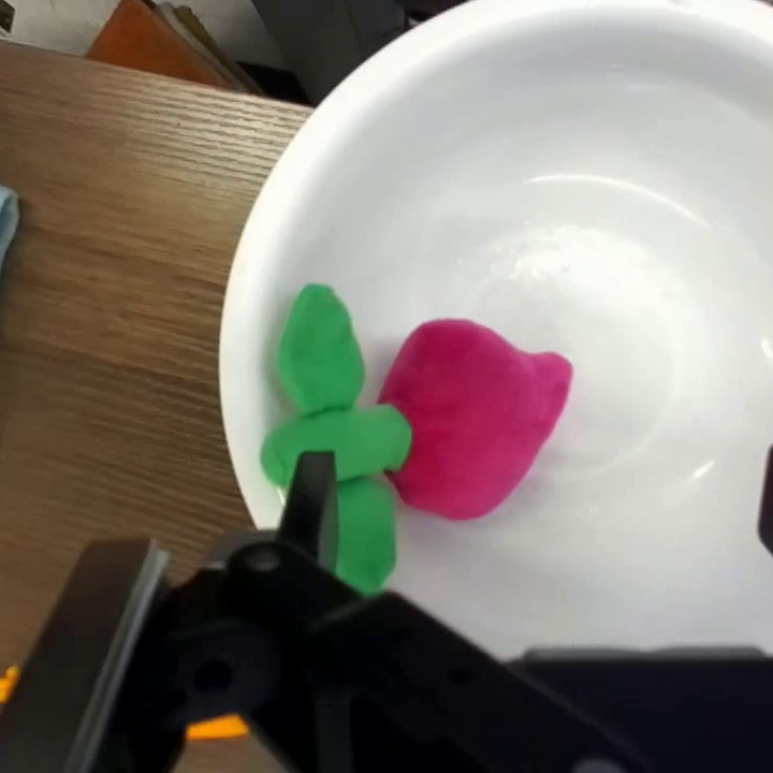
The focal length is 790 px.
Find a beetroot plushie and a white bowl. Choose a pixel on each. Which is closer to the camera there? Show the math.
Beetroot plushie: at (477, 393), depth ≈ 24.0 cm
White bowl: at (629, 178), depth ≈ 26.8 cm
Depths: 24.0 < 26.8
Answer: beetroot plushie
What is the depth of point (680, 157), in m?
0.26
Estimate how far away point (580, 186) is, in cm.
27.2
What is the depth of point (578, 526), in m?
0.28
